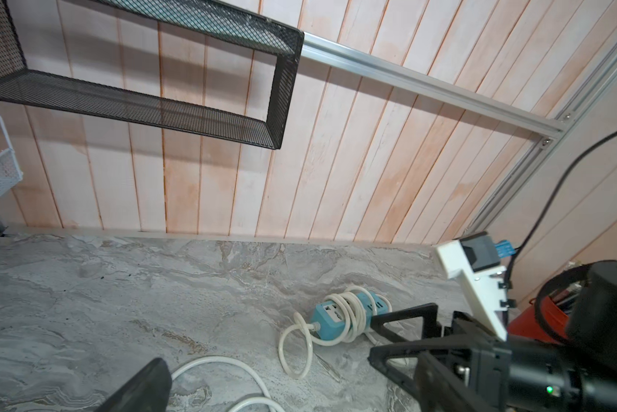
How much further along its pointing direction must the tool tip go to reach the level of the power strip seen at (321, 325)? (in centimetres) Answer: 22.1
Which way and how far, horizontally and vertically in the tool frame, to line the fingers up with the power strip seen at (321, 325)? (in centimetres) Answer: right by 4.7, down by 22.0
